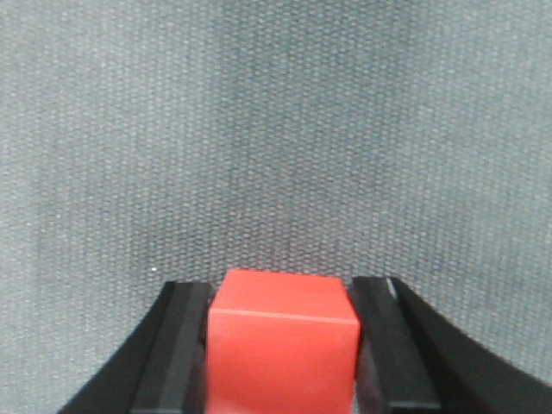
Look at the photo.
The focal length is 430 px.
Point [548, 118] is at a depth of 0.13 metres.
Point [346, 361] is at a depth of 0.10 metres.
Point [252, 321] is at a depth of 0.10 metres.
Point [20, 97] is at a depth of 0.14 metres.
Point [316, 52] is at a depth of 0.13 metres.
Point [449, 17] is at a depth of 0.13 metres.
